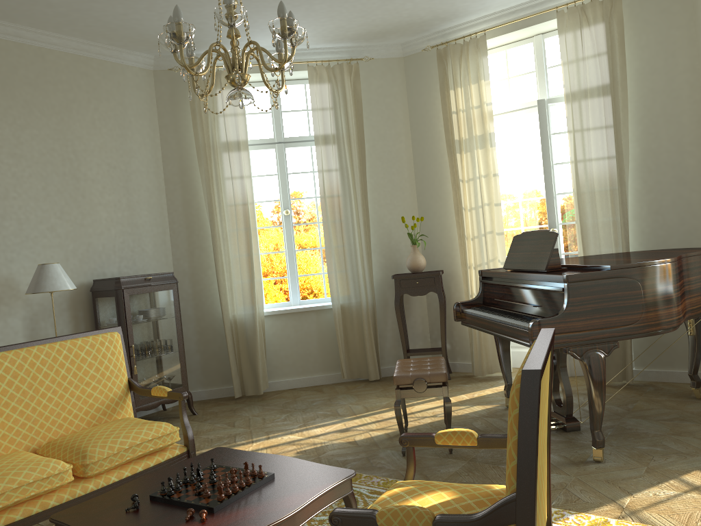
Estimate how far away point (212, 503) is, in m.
2.509
